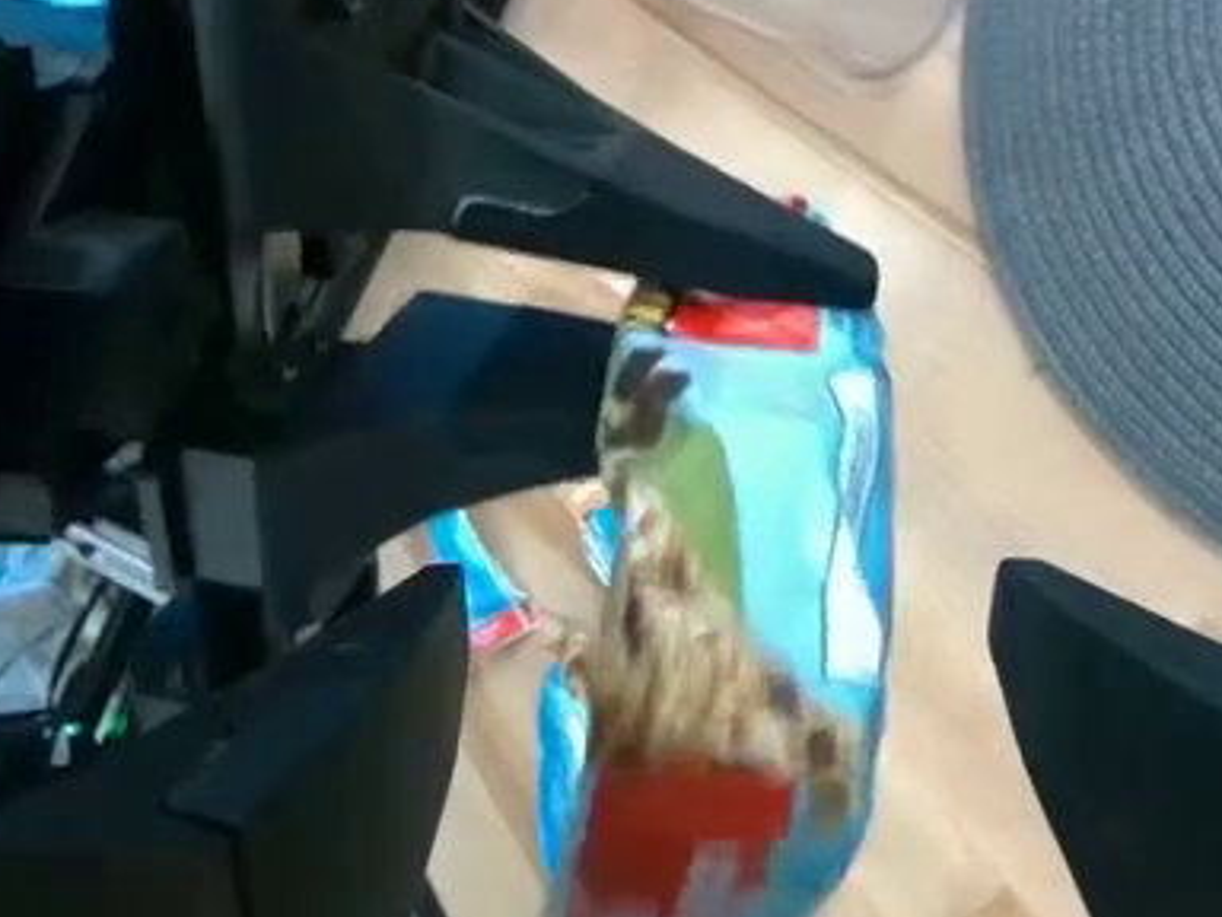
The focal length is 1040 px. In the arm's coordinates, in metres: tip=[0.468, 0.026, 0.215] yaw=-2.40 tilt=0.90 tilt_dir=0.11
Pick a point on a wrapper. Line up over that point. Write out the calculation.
Wrapper: at (714, 711)
Spot straight below the gripper: (756, 616)
Error right in the image ≈ 0.000 m
Error up in the image ≈ -0.009 m
Image right, in the arm's axes = (cos(yaw), sin(yaw)) = (cos(-2.40), sin(-2.40)) = (-0.737, -0.675)
Image up, in the arm's axes = (-sin(yaw), cos(yaw)) = (0.675, -0.737)
Move = error right * image right + error up * image up = 0.000 * (-0.737, -0.675) + (-0.009) * (0.675, -0.737) = (-0.006, 0.007) m
Target = tip + move = (0.468, 0.026) + (-0.006, 0.007) = (0.462, 0.033) m
Length of the move = sqrt((-0.006)^2 + 0.007^2) = 0.009 m
Lined up before moving (within 0.02 m)? 0.009 < 0.02, so yes
